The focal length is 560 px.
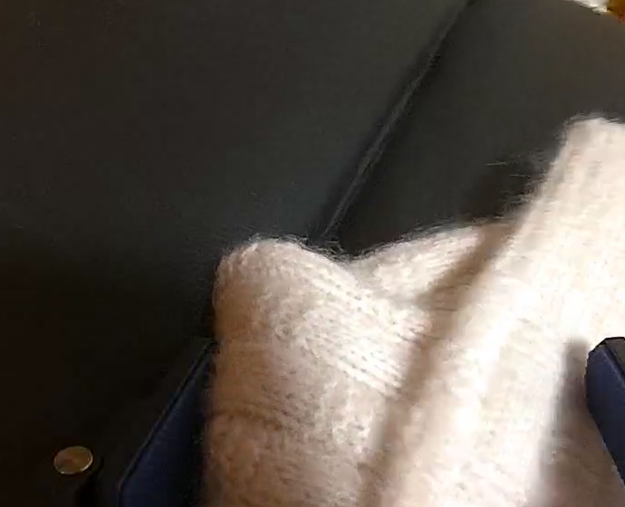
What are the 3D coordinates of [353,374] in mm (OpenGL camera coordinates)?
(7, -23, -104)

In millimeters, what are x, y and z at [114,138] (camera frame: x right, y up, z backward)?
(-72, 39, -188)

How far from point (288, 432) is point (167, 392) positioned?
23 millimetres

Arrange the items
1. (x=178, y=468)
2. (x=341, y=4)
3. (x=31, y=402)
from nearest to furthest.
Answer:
(x=178, y=468) < (x=31, y=402) < (x=341, y=4)

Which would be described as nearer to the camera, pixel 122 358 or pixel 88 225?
pixel 122 358

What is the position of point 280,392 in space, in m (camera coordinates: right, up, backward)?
(-0.006, -0.026, -0.101)

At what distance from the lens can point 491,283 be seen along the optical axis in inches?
4.69

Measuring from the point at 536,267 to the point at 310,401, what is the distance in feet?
0.203

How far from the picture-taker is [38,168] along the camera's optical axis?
0.580 feet

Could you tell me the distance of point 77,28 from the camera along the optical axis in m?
0.226

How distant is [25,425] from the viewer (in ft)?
0.418

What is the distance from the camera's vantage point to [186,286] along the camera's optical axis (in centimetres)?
15.6

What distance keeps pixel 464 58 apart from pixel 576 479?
0.192m

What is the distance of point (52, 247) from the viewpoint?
0.523 feet

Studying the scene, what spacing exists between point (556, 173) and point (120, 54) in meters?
0.178

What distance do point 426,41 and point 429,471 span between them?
0.201 meters

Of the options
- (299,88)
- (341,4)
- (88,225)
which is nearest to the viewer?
(88,225)

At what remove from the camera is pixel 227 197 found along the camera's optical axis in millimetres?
176

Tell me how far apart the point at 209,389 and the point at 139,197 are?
8.7 centimetres

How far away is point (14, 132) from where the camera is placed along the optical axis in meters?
0.186

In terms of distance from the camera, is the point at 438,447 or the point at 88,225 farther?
the point at 88,225

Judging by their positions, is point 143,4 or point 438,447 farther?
point 143,4

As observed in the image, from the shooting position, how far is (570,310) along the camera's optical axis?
11.7 centimetres
